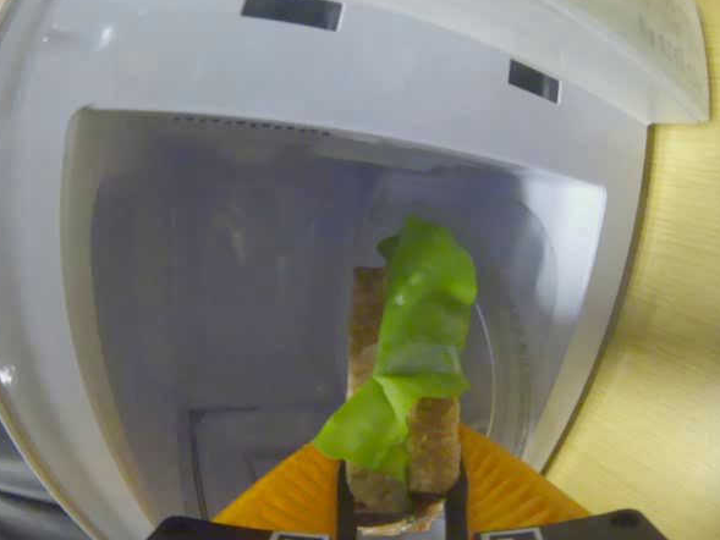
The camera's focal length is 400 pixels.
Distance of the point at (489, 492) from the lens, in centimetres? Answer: The depth is 8.2 cm.
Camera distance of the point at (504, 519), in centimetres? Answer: I'd say 7.0 cm.
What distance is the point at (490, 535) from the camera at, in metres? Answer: Somewhere near 0.060 m.
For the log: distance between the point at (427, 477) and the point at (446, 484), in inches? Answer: Straight line: 0.2 in.
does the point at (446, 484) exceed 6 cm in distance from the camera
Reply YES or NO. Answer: YES
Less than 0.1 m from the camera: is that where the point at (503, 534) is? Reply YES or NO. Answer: YES
